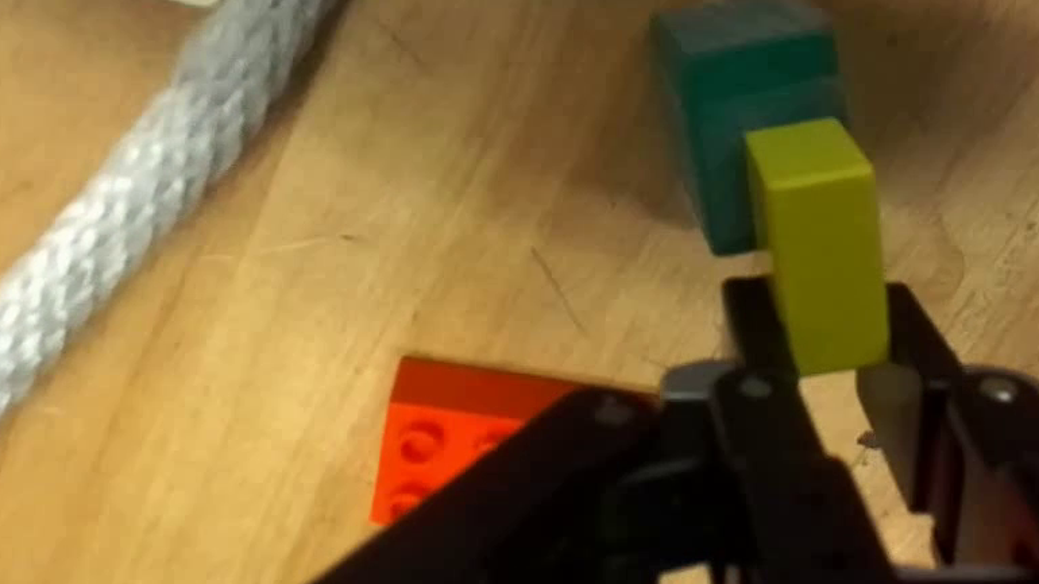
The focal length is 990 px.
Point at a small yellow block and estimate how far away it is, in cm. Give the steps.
Location: (815, 188)
Edges: (804, 123), (839, 368)
Size in the image = sqrt((839 - 804)**2 + (368 - 123)**2) = 247 px
Physical size ~ 3.9 cm
Depth = focal length * physical size / size in the image = 990 * 3.9 / 247 = 15.6 cm
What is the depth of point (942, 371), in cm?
13.6
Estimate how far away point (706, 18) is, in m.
0.182
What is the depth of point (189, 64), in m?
0.183
